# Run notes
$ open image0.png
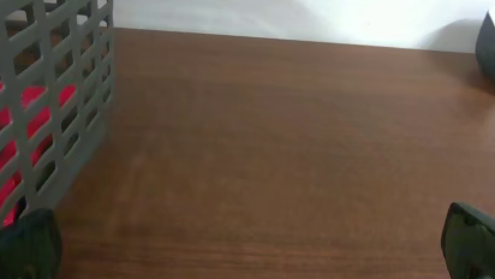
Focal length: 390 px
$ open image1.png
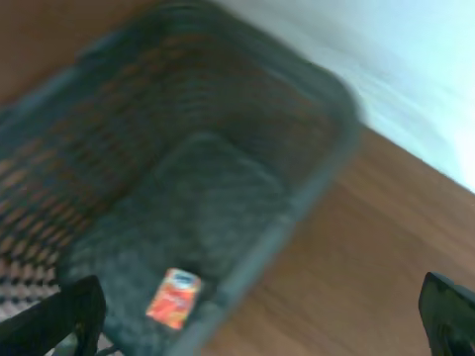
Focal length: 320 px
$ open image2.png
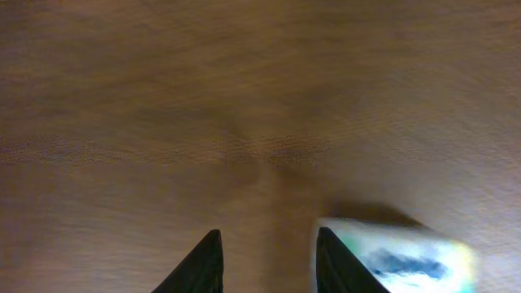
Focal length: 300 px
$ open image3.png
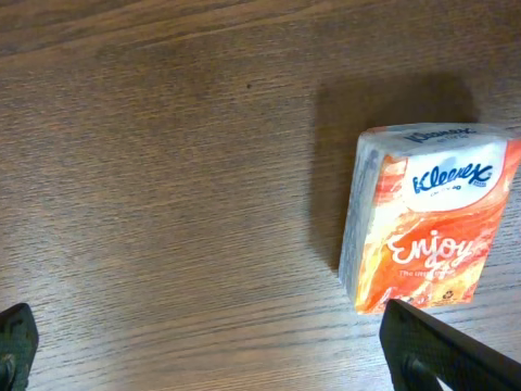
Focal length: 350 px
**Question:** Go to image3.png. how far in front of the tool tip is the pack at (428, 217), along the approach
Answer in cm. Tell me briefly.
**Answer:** 4.0 cm forward.

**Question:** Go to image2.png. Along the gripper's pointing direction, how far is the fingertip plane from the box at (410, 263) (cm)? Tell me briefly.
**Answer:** About 2.3 cm, forward only.

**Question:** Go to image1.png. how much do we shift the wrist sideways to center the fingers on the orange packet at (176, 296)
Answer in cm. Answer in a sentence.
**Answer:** I'd say 12.7 cm to the left.

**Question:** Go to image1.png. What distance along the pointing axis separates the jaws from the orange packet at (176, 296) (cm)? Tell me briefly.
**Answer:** Estimated 27.0 cm.

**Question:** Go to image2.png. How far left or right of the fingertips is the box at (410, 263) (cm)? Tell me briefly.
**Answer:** About 6.2 cm to the right.

